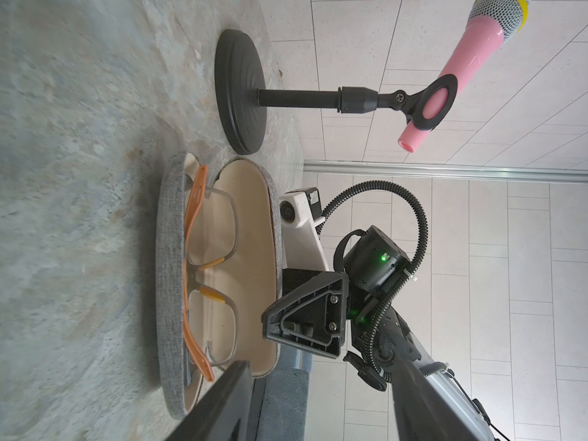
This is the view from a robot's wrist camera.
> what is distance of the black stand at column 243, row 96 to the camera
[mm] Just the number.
250
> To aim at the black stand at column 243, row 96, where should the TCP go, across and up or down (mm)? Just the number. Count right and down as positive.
[-78, -79]
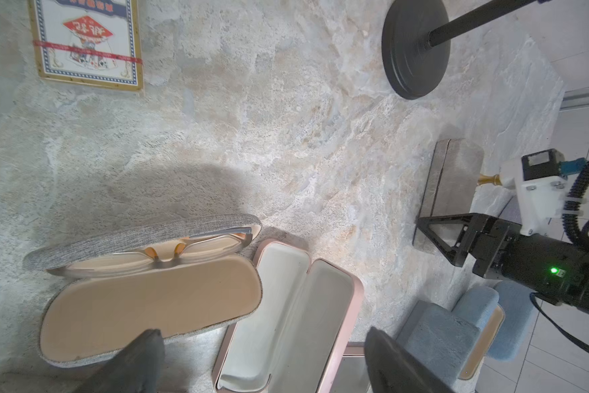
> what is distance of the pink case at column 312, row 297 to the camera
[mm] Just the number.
240
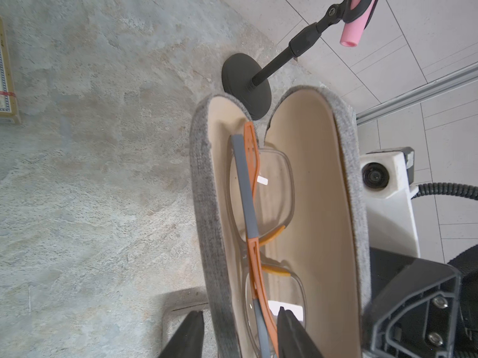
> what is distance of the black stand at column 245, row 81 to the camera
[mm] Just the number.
383
